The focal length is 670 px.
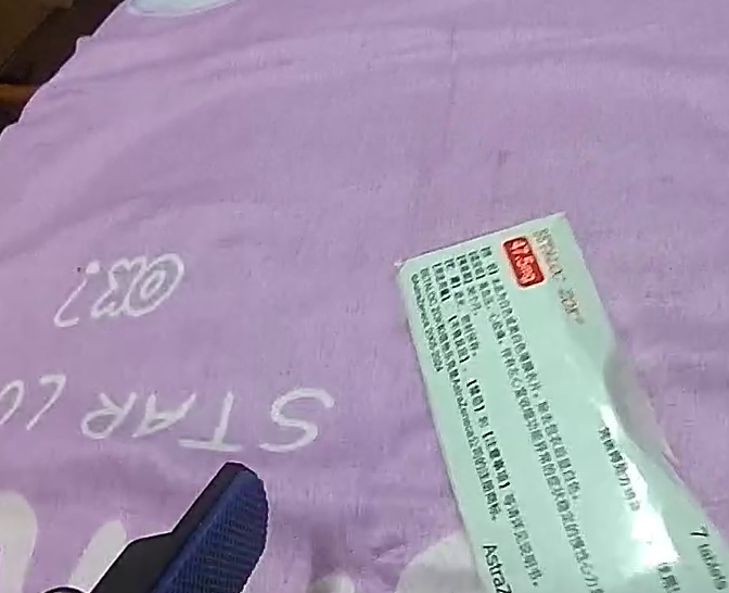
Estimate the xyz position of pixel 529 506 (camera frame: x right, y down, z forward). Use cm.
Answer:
(3.2, 4.3, 12.7)

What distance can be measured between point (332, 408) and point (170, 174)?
14.9cm

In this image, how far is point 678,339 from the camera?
14.8 cm

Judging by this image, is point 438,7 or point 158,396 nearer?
point 158,396

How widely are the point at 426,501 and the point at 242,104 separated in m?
0.207

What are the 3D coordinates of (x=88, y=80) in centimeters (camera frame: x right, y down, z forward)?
(-17.6, -12.6, 37.2)

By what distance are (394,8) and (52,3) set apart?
7.027 ft

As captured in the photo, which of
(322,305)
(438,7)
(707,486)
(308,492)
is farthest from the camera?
(438,7)

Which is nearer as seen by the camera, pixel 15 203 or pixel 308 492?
pixel 308 492

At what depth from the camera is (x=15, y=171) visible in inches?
12.99

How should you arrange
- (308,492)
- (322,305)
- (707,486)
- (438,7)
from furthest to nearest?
(438,7) > (322,305) > (308,492) > (707,486)

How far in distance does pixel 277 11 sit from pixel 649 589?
1.126 ft

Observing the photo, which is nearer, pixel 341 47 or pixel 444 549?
pixel 444 549

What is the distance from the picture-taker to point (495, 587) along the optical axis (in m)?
0.121

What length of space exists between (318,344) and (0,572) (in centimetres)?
12.8

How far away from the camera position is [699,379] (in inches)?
5.49

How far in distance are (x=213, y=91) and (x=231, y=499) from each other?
0.246 metres

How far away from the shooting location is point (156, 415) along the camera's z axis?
19.2cm

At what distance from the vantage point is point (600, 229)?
0.583ft

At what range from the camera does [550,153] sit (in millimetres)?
204

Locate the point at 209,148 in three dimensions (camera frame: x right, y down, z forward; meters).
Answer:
(-0.068, -0.061, 0.276)

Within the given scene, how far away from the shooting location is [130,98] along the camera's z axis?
1.097ft

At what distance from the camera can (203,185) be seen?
25.9 centimetres
